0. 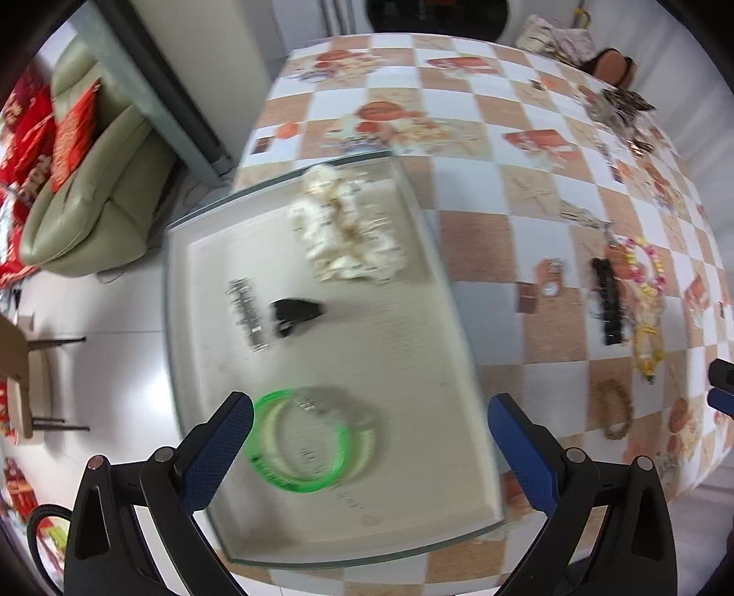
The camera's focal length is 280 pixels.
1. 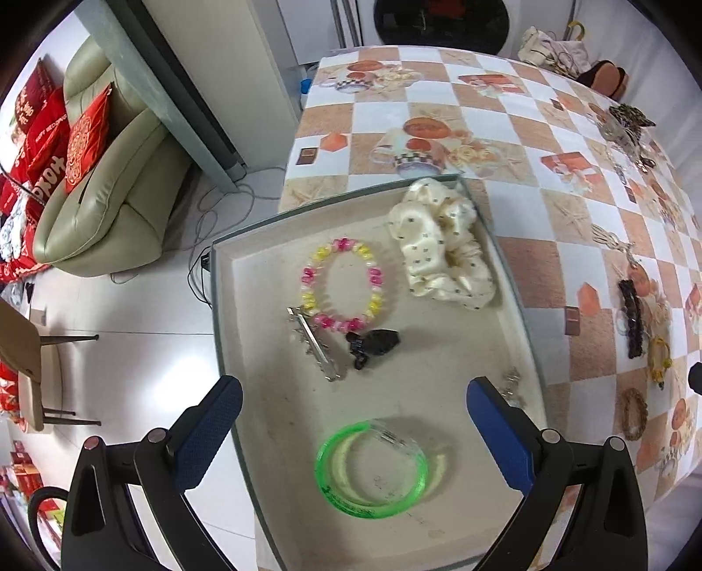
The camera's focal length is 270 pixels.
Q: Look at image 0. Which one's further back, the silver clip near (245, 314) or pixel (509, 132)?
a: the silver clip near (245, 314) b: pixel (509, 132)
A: b
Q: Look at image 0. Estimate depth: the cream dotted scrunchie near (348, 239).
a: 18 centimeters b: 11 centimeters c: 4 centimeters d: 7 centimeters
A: a
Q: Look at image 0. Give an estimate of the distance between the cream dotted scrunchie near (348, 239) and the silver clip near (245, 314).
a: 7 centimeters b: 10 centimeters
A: b
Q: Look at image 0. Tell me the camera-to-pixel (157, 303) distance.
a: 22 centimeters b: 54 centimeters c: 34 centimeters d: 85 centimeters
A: d
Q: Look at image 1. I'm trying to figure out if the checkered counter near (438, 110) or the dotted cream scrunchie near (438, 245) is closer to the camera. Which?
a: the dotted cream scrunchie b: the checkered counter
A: a
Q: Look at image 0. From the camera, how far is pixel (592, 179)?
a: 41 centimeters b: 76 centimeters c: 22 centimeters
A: c
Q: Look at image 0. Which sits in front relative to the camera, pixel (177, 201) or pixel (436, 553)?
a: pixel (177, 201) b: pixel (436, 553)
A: b
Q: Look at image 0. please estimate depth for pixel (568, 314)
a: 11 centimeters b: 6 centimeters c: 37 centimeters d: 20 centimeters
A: d
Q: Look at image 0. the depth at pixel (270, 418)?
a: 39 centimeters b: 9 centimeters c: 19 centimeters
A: c
